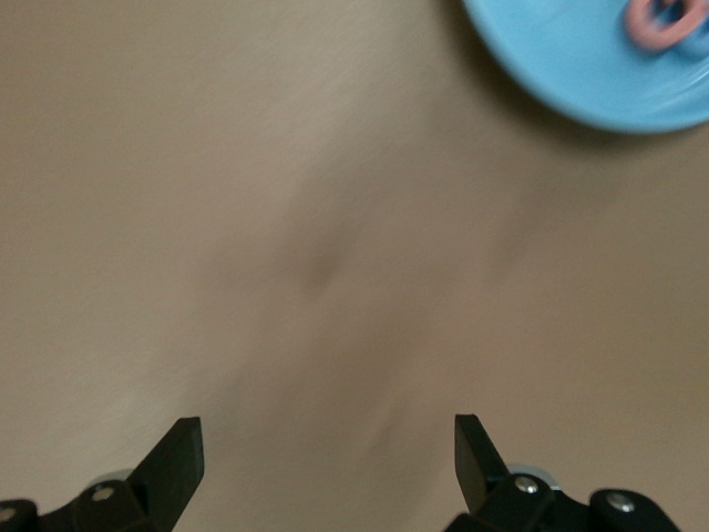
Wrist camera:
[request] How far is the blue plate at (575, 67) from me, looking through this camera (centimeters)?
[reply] 21.1 cm
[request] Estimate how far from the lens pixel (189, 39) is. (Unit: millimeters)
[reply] 204 mm
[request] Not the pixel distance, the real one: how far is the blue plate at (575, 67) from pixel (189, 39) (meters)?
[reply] 0.189 m
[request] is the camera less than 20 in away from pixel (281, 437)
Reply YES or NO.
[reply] YES
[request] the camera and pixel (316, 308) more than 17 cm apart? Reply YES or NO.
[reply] YES
